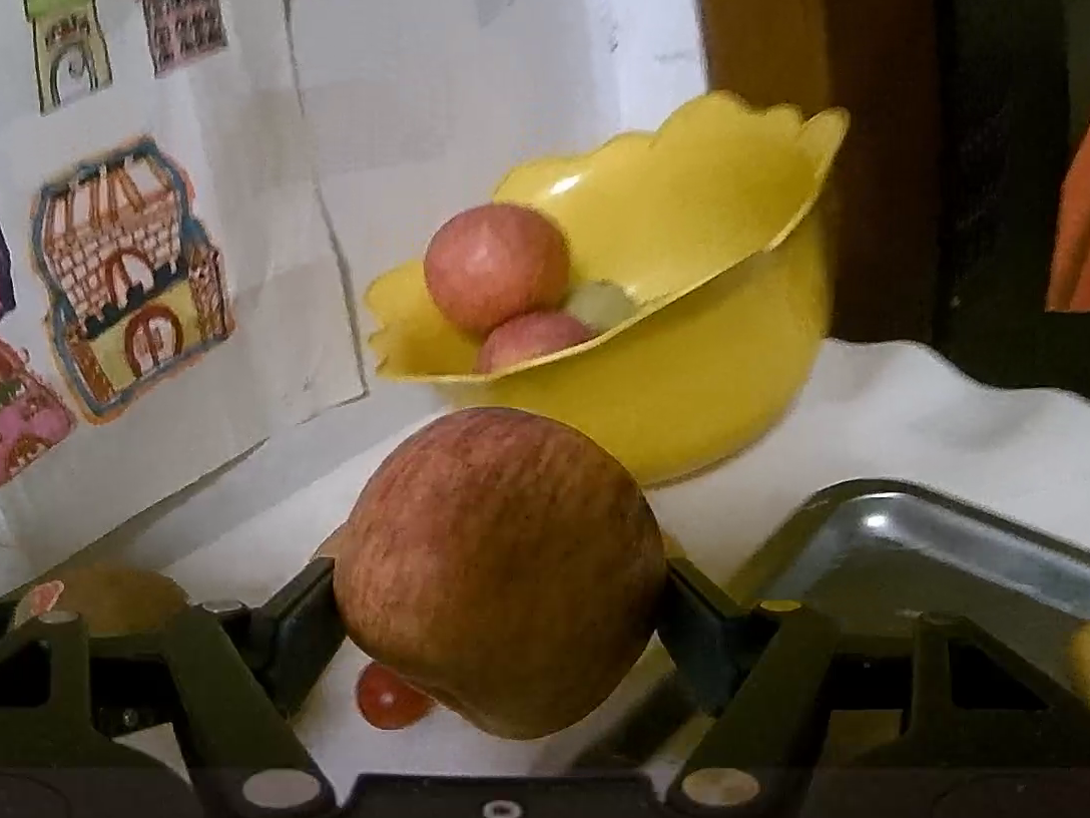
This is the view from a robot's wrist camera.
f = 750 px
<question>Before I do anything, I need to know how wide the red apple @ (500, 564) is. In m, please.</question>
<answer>I'd estimate 0.053 m.</answer>
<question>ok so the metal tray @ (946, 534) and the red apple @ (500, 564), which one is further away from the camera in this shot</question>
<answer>The metal tray is further away.</answer>
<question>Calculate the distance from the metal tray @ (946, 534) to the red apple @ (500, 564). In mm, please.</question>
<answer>~218 mm</answer>
